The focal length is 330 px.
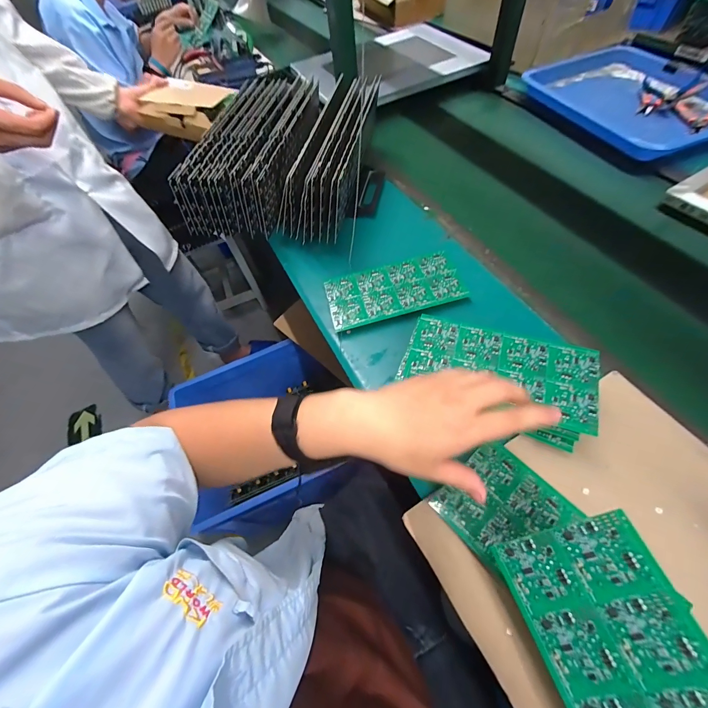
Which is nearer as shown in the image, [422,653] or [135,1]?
[422,653]

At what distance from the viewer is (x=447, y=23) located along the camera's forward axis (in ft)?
3.36

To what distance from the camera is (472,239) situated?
59.3 centimetres

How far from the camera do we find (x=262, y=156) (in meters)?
0.55

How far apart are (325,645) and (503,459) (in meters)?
0.26

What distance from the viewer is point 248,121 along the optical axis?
624 mm

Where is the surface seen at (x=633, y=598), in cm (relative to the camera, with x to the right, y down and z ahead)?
(21.4, 18.7, 24.9)

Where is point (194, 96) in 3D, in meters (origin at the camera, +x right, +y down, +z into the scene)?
(-0.417, -0.676, 0.853)

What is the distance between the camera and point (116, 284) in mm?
739

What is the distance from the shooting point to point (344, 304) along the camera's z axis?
0.54 metres

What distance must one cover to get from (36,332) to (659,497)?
110.8 cm

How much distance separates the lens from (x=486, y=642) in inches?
12.92

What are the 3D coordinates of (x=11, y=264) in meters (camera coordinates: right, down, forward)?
(-0.617, -0.160, 0.586)

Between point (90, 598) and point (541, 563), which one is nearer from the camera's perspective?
point (90, 598)

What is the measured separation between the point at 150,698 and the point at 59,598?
6.4cm

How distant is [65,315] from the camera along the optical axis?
27.93 inches

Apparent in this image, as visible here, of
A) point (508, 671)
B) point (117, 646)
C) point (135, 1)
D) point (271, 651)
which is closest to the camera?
point (117, 646)

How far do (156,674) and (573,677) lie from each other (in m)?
0.31

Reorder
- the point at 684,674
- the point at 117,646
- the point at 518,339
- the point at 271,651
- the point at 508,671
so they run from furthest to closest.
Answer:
the point at 518,339
the point at 508,671
the point at 684,674
the point at 271,651
the point at 117,646

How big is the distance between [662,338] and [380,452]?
520 millimetres

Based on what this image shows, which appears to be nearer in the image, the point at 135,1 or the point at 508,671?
the point at 508,671

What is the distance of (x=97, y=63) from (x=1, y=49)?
62.5 cm

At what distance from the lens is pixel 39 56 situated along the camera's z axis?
0.64 metres
